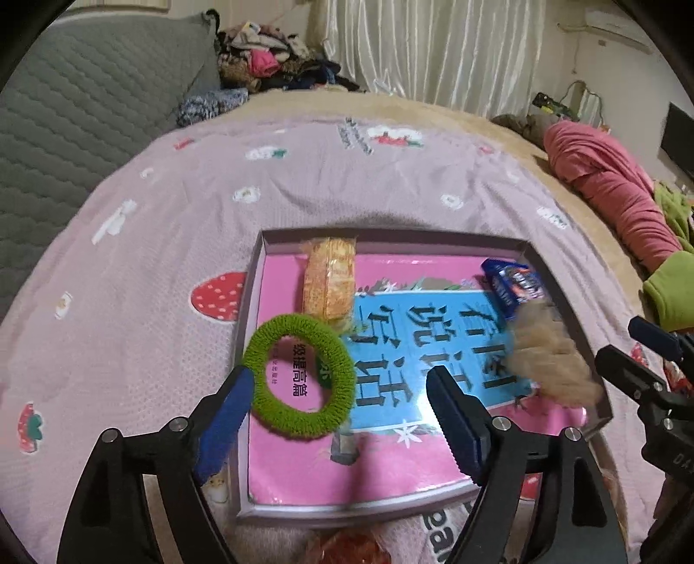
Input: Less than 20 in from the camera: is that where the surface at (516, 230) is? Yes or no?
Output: Yes
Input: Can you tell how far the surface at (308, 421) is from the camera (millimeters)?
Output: Roughly 148 mm
